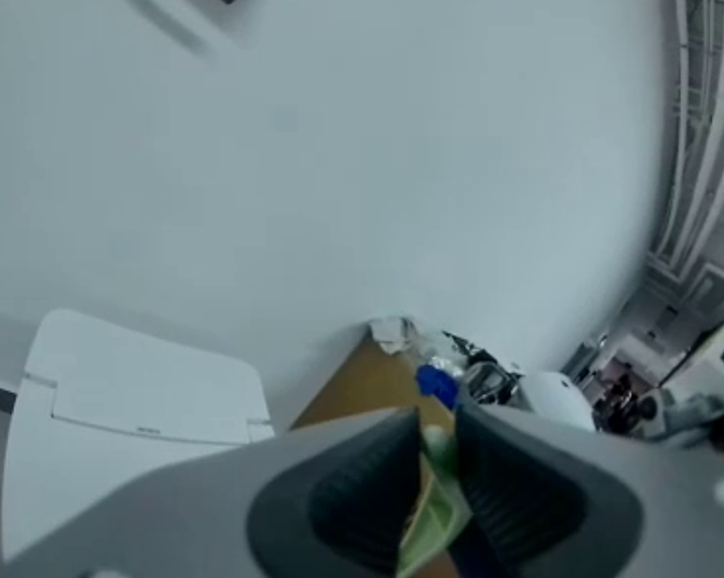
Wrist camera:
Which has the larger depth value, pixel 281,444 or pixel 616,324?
pixel 616,324
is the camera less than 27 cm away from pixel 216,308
No
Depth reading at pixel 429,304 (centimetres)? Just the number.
98.7
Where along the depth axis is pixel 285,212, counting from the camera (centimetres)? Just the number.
59.9
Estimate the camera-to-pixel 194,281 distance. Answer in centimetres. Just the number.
60.0
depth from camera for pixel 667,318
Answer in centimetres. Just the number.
306.9
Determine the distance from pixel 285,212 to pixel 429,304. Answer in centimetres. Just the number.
58.5
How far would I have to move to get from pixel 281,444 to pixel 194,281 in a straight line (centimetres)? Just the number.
60.7
